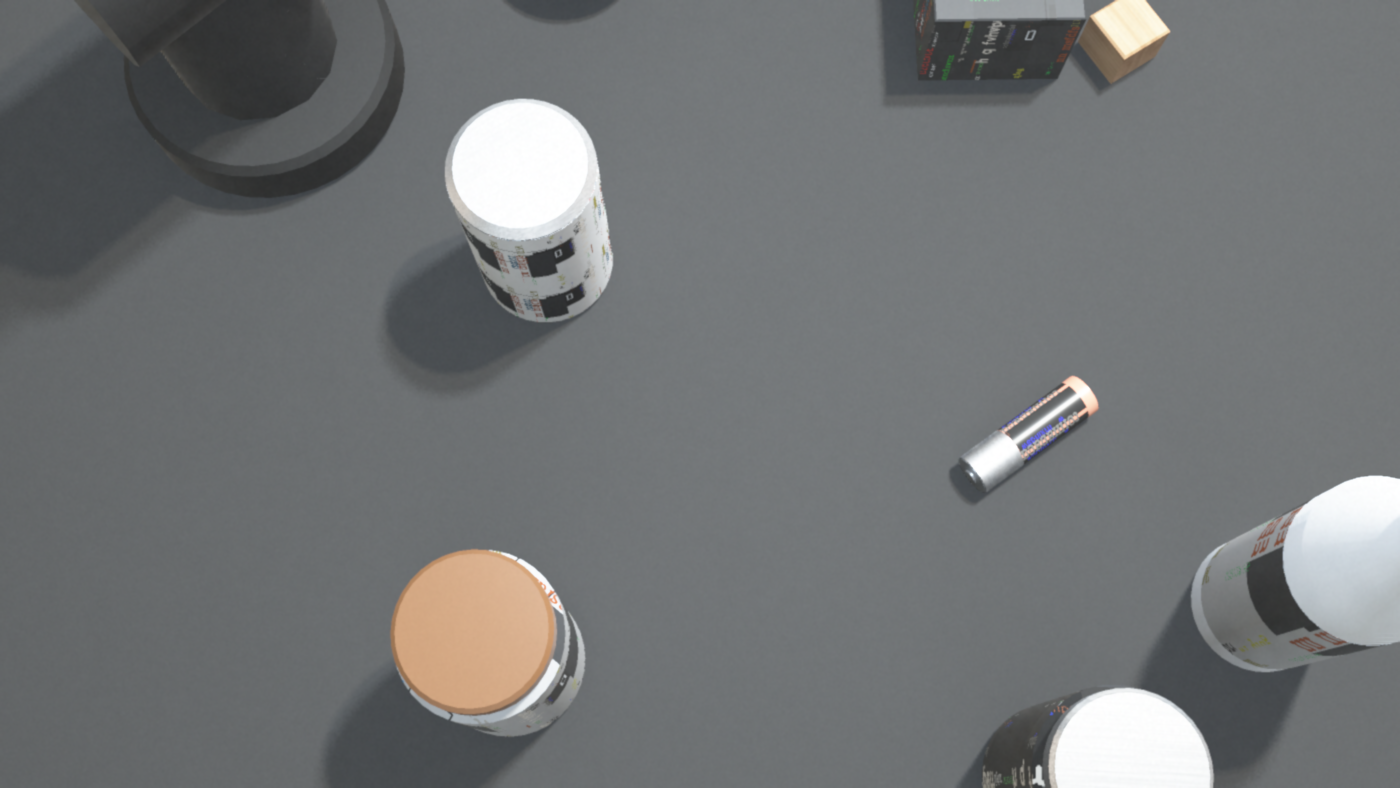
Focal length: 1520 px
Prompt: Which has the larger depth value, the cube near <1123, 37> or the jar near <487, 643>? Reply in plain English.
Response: The cube is deeper.

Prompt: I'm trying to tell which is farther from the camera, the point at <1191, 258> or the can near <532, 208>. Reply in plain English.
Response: The more distant is the point at <1191, 258>.

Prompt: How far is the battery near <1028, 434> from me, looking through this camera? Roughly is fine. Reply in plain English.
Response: Roughly 73 cm.

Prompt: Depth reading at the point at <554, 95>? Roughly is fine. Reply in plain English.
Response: 80 cm or so.

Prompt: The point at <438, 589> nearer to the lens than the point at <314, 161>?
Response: Yes.

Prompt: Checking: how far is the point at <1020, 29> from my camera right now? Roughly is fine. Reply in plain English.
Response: It's roughly 75 cm from the lens.

